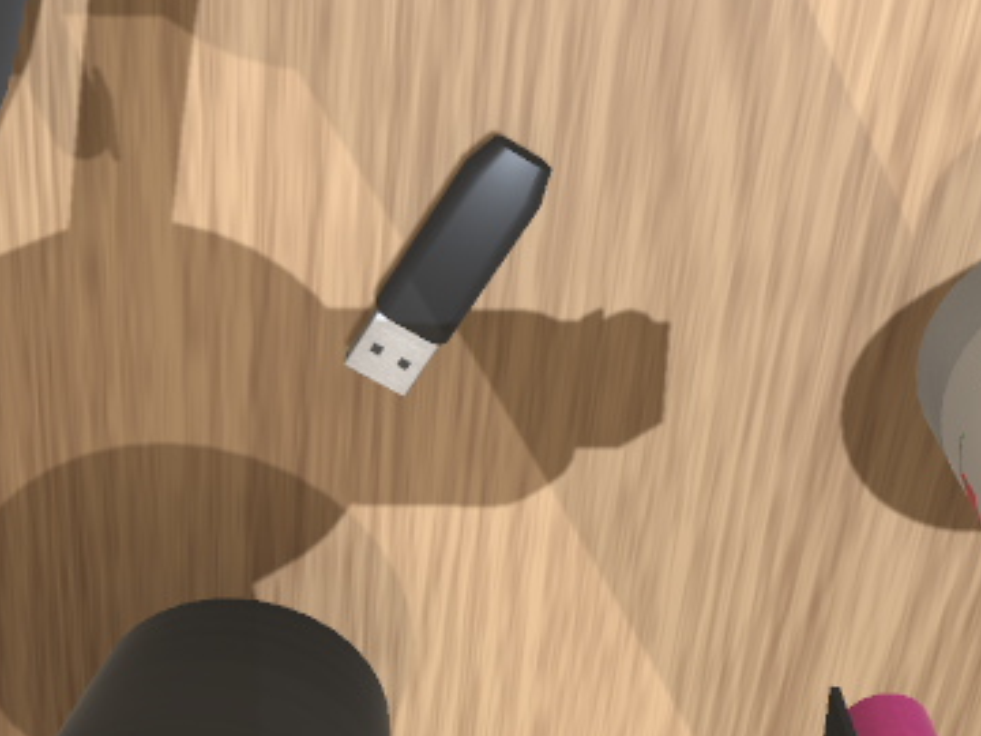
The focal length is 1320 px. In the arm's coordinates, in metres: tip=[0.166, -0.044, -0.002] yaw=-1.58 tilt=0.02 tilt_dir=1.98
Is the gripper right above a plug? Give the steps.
Plug: at (450, 263)
Going straight down, the gripper lands at: (441, 300)
Error right in the image ≈ 0.002 m
Error up in the image ≈ 0.006 m
Image right, in the arm's axes = (cos(yaw), sin(yaw)) = (cos(-1.58), sin(-1.58)) = (-0.009, -1.000)
Image up, in the arm's axes = (-sin(yaw), cos(yaw)) = (1.000, -0.009)
Move = error right · image right + error up · image up = 0.002 · (-0.009, -1.000) + 0.006 · (1.000, -0.009) = (0.006, -0.002) m
New position = tip + move = (0.166, -0.044) + (0.006, -0.002) = (0.172, -0.046) m
Distance to move = √(0.006² + (-0.002)²) = 0.006 m
Lined up (within 0.02 m)? 0.006 < 0.02, so yes
